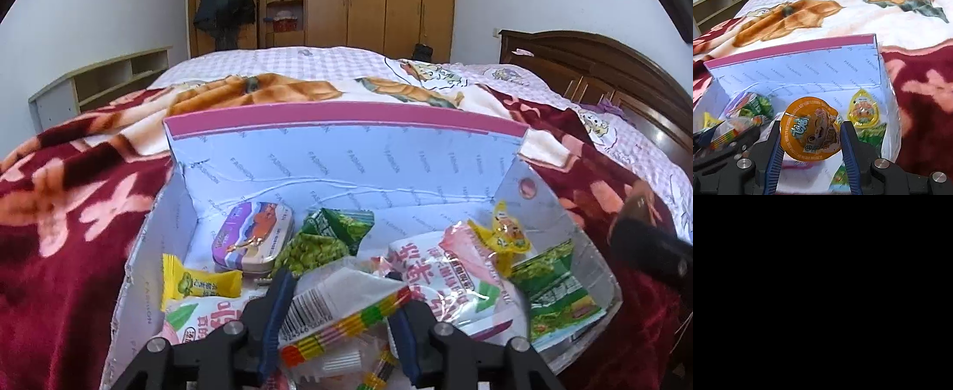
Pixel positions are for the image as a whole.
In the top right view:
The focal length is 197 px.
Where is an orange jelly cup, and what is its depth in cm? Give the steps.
Position in the image: (811, 133)
Opposite edges: (810, 96), (810, 161)
Size in the image = 161 − 96 = 65 px
Actual size ≈ 3.8 cm
Distance from the camera = focal length × actual size ÷ size in the image = 197 × 3.8 ÷ 65 = 11.5 cm
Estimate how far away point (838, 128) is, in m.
0.116
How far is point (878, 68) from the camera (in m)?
0.238
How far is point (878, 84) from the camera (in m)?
0.259
